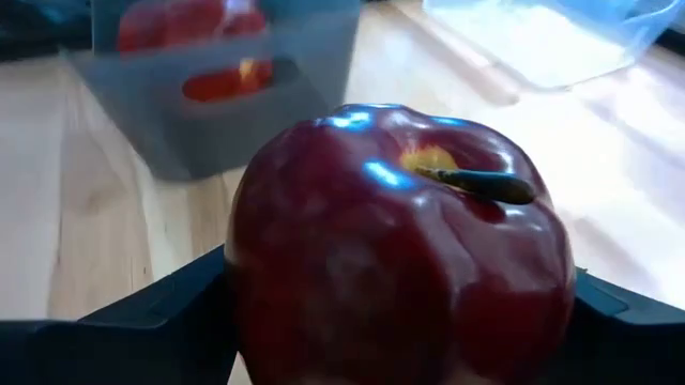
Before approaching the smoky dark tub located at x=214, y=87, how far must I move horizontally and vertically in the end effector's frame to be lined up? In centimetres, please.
Move the gripper 7.0 centimetres left and 4.5 centimetres up.
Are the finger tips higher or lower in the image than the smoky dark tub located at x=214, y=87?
The finger tips are lower in the image.
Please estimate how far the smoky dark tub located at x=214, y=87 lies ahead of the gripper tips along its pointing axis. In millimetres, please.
71 millimetres more.
